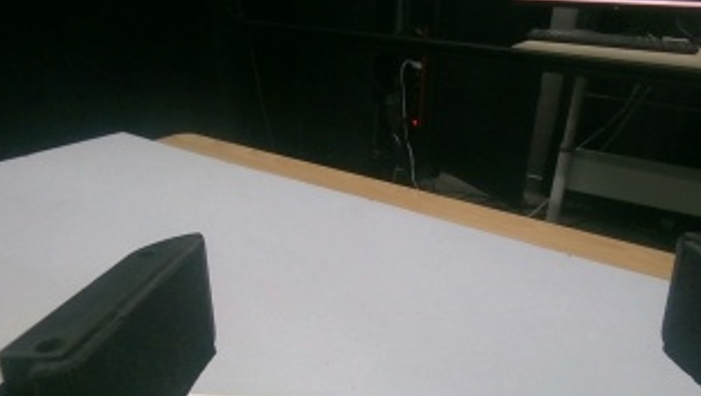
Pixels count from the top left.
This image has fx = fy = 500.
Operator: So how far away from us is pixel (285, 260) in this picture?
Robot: ~39.8 cm
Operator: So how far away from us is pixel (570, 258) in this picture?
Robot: ~40.9 cm
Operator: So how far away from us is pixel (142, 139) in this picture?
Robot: ~69.4 cm
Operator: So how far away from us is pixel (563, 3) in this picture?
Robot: ~145.2 cm
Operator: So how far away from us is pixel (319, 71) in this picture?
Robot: ~143.9 cm
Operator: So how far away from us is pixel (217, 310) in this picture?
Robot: ~33.4 cm
